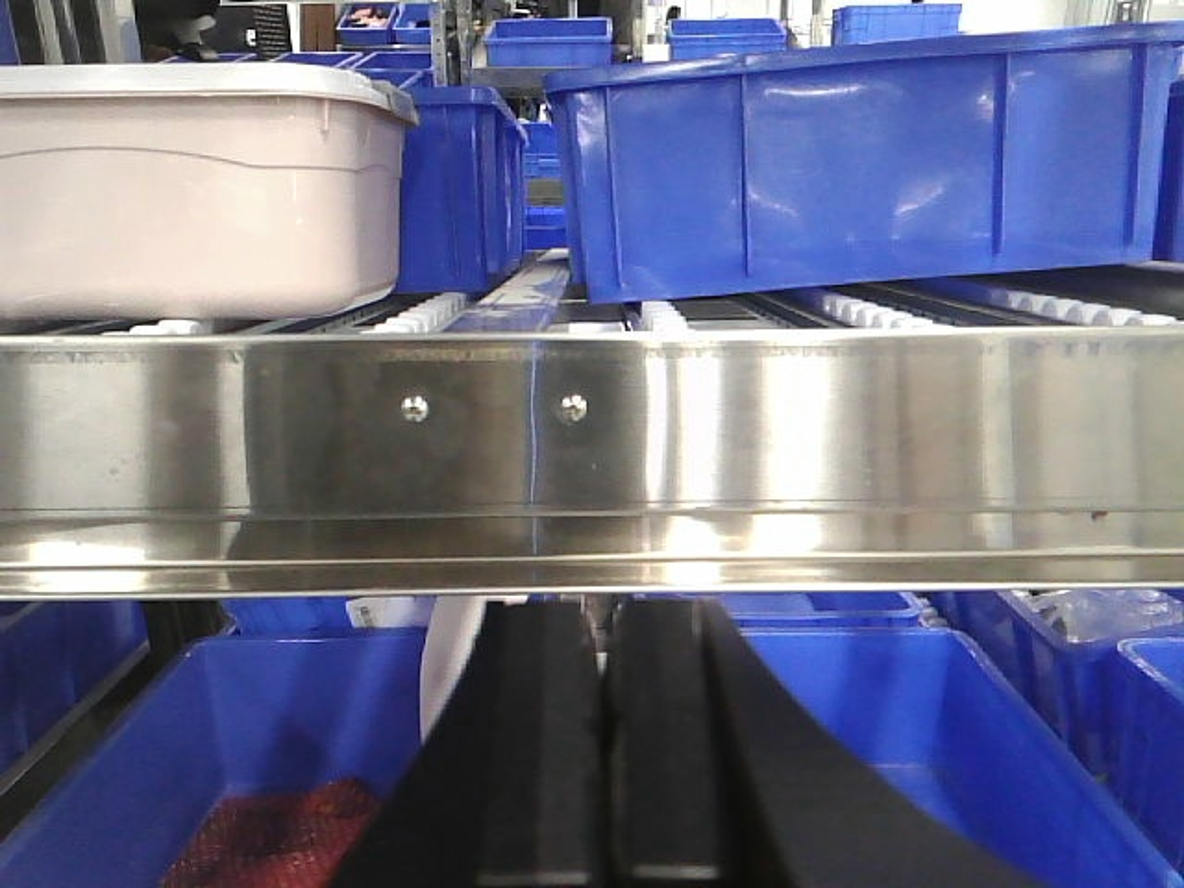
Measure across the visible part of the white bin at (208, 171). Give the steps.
True size ≈ 15.6 cm
Opposite edges: (208, 65), (208, 319)
Apparent size = 319 − 65 = 254 px
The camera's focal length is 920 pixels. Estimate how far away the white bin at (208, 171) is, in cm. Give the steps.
Distance = focal length × true size ÷ apparent size = 920 × 15.6 ÷ 254 = 56.5 cm
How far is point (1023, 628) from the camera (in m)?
0.939
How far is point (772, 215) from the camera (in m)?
0.692
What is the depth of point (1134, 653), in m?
0.837
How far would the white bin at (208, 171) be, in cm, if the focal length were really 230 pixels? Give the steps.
Distance = focal length × true size ÷ apparent size = 230 × 15.6 ÷ 254 = 14.1 cm
